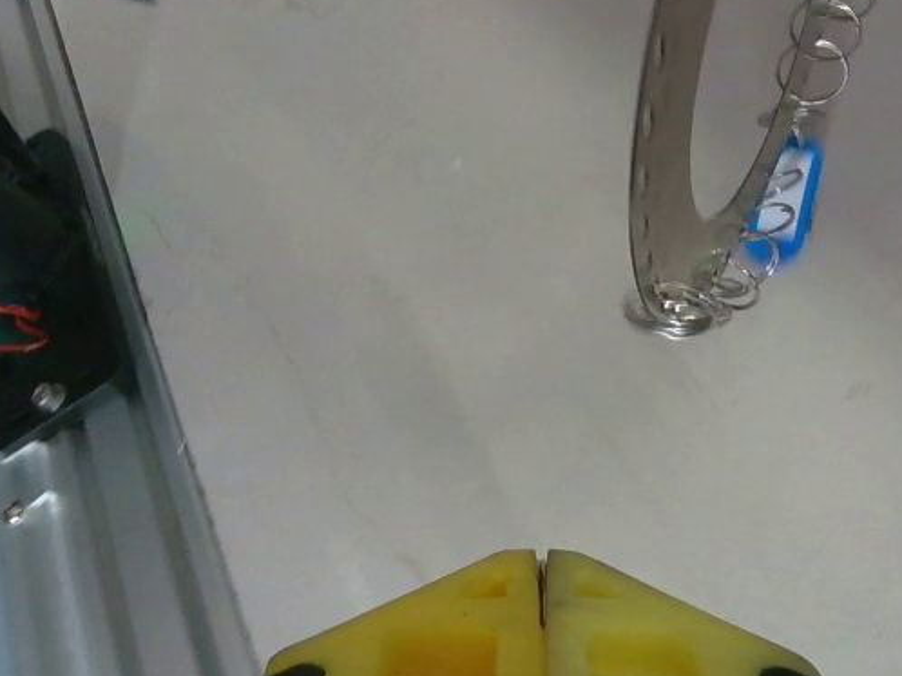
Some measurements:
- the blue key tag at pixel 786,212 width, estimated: 18 mm.
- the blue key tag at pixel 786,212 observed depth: 266 mm.
